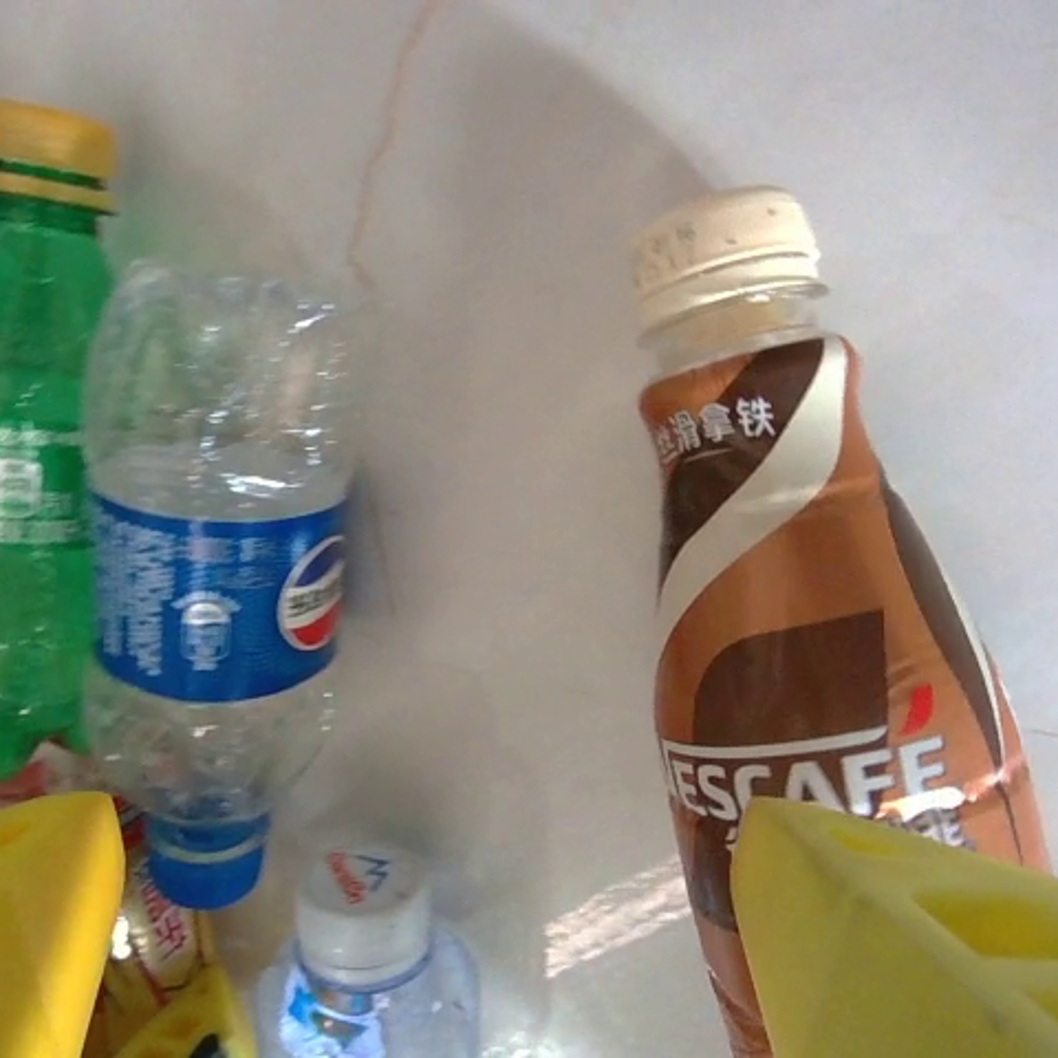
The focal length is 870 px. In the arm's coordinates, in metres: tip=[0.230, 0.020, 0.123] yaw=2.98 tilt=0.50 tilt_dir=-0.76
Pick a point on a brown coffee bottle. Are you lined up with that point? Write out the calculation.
Brown coffee bottle: at (796, 618)
Spot straight below the gripper: (630, 593)
Gap right in the image ≈ 0.035 m
Gap up in the image ≈ 0.011 m (measured parallel to the ground, though from here the point appears below the landing spot)
Image right, in the arm's axes = (cos(yaw), sin(yaw)) = (cos(2.98), sin(2.98)) = (-0.987, 0.161)
Image up, in the arm's axes = (-sin(yaw), cos(yaw)) = (-0.161, -0.987)
Move = gap right × image right + gap up × image up = 0.035 × (-0.987, 0.161) + 0.011 × (-0.161, -0.987) = (-0.036, -0.005) m
Target = tip + move = (0.230, 0.020) + (-0.036, -0.005) = (0.194, 0.015) m
Distance to move = √((-0.036)² + (-0.005)²) = 0.036 m
Lined up (within 0.02 m)? 0.036 ≥ 0.02, so no
